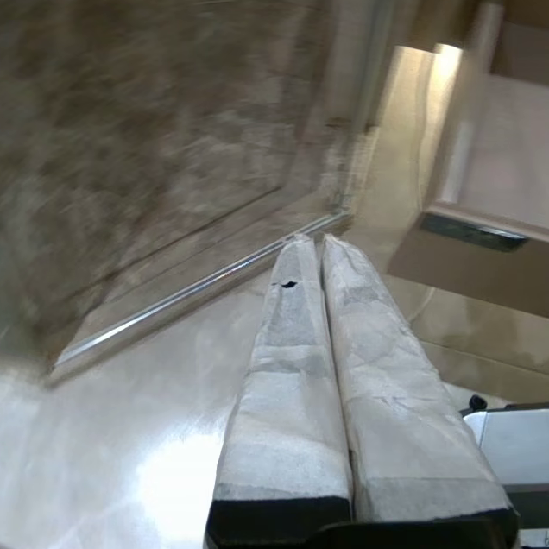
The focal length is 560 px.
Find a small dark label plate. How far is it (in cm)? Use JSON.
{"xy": [473, 231], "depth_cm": 54.1}
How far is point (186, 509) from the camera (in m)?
0.889
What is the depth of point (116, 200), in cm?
100.4
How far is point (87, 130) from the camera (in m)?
1.044
